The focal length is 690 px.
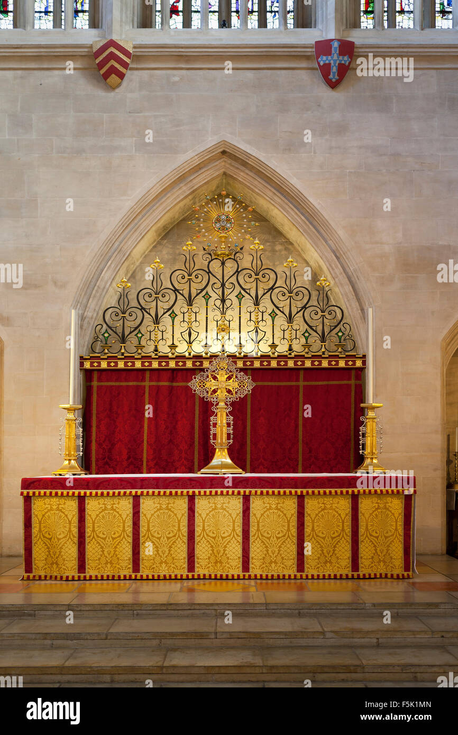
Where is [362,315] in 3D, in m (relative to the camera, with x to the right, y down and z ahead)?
(1.47, -0.57, 7.55)

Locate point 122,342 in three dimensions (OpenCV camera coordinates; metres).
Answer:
(-1.17, -0.27, 7.54)

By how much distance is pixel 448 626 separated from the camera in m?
4.46

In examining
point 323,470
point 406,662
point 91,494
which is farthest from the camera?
point 323,470

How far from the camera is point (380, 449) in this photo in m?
7.02

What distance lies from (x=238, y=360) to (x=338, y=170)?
2.43m

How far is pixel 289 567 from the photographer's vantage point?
5422 mm

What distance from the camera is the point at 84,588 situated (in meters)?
5.21

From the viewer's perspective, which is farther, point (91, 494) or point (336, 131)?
point (336, 131)

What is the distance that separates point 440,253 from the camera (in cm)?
750

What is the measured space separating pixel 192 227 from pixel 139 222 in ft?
3.25

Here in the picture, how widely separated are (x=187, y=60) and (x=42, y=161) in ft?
6.52

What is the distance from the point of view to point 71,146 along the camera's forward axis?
7.63 metres

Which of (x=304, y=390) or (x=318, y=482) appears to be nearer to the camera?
(x=318, y=482)

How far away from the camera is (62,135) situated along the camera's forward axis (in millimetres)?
7637

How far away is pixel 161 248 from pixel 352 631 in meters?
5.46

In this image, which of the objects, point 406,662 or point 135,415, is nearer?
point 406,662

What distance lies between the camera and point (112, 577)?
539cm

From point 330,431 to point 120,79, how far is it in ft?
14.9

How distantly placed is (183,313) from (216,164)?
1830 millimetres

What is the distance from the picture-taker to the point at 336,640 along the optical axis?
14.1 ft

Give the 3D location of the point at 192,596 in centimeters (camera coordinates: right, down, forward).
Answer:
(-26, 164, 491)

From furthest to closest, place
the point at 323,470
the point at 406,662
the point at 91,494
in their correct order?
the point at 323,470, the point at 91,494, the point at 406,662
